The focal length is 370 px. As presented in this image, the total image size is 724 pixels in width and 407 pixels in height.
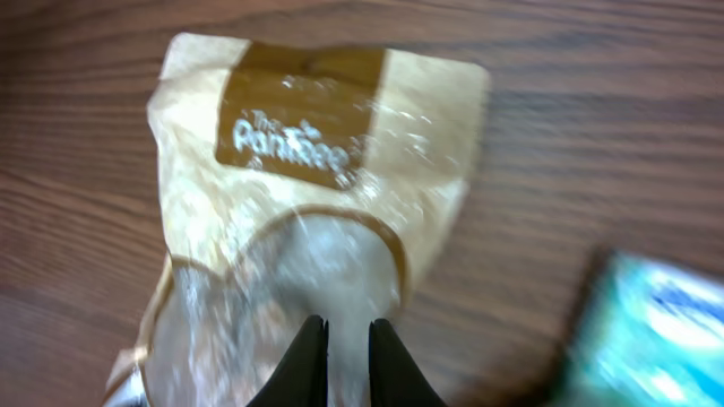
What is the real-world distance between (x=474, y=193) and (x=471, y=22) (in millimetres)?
75

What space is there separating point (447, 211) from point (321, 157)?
6.1cm

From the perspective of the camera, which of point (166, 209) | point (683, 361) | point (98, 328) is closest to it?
point (683, 361)

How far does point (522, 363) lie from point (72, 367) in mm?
260

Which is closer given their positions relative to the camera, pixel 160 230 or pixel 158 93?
pixel 158 93

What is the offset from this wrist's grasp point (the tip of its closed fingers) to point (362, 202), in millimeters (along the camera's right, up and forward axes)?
(2, 34, 67)

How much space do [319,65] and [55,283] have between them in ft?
0.68

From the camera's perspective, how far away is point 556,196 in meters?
0.16

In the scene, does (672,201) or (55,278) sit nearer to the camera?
(672,201)

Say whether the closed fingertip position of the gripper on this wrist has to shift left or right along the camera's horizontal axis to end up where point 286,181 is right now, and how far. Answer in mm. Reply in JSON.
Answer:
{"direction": "left", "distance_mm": 32}

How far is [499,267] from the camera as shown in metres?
0.17

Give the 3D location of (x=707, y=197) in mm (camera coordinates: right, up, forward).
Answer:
(141, 2, 146)

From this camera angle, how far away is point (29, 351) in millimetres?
231

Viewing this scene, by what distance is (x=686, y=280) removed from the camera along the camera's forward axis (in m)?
0.13

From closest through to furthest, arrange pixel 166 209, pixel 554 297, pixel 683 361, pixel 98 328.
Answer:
pixel 683 361
pixel 554 297
pixel 166 209
pixel 98 328

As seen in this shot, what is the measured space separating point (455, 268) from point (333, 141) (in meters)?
0.08

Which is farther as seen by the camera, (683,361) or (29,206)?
(29,206)

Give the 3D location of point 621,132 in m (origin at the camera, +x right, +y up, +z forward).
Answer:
(0.109, 0.029, 0.151)

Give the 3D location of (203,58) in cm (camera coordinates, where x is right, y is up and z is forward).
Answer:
(-7.7, 7.1, 18.0)

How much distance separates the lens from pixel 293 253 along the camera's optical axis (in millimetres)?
168

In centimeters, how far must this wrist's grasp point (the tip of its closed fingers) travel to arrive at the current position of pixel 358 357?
8.5

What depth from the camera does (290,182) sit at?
6.47 inches

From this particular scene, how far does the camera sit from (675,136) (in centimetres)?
14.7

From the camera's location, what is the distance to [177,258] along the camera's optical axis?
0.18 meters

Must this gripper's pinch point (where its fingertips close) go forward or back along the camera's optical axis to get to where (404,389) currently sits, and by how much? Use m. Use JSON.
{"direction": "back", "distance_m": 0.035}

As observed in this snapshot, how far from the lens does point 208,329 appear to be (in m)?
0.18

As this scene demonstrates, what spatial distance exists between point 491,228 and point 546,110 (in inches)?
2.21
